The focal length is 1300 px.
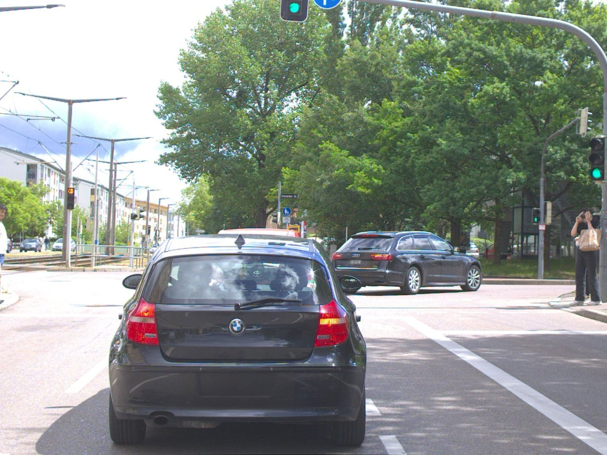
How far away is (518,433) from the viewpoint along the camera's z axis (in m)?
9.65

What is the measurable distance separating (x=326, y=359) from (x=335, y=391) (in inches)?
7.9

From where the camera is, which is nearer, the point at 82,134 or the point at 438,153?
the point at 438,153

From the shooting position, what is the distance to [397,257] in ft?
94.0

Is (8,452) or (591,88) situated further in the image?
(591,88)

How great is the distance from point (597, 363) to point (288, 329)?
24.6 ft

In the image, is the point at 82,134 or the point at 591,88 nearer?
the point at 591,88

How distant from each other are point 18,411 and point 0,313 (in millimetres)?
11086

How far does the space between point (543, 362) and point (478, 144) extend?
3777cm

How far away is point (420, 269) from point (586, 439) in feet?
64.4

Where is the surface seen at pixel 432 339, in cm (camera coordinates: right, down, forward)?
(172, 149, 1734)

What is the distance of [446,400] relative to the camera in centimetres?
1142

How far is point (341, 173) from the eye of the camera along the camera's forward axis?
62056 millimetres

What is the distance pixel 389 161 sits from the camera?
6015cm

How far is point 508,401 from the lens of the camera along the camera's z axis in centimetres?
1144

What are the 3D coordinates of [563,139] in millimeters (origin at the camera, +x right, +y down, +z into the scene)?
(10043, -3357, 50198)

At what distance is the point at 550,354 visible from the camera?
1552 centimetres

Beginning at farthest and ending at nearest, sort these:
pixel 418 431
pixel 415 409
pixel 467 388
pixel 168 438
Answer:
pixel 467 388 > pixel 415 409 > pixel 418 431 > pixel 168 438

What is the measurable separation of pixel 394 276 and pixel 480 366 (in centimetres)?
1441

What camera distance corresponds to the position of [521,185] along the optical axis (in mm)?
49734

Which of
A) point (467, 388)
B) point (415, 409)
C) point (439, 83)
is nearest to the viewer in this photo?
point (415, 409)

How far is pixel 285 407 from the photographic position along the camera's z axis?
7.80 metres

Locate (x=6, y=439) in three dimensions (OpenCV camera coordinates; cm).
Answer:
(-208, 147, 906)
